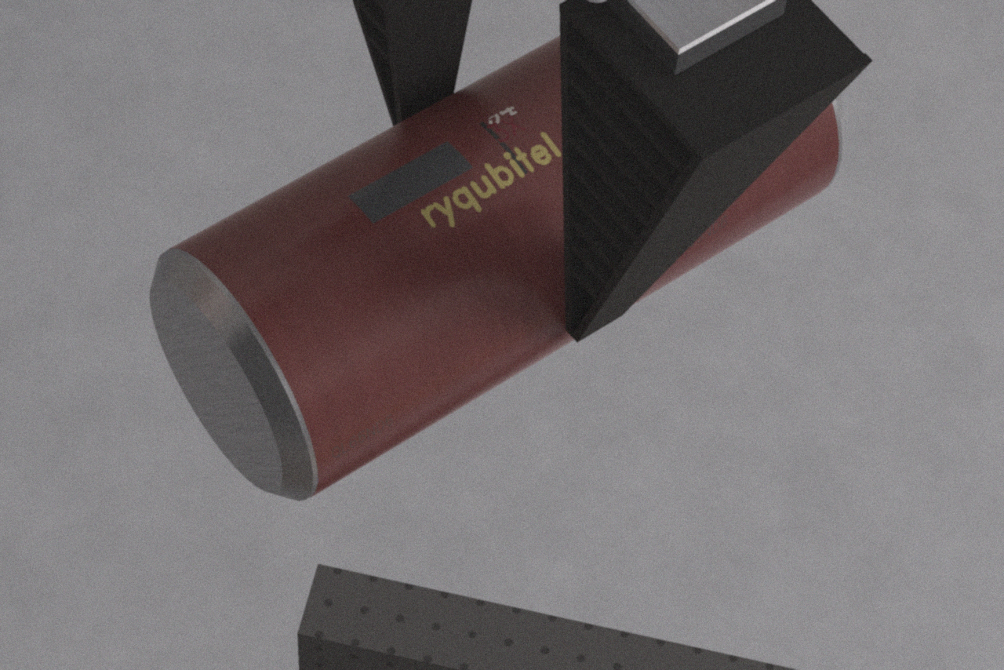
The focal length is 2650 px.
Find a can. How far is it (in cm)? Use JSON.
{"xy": [405, 278], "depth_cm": 47.7}
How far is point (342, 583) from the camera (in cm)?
66.2
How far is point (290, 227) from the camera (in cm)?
47.9
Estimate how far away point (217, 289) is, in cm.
47.1
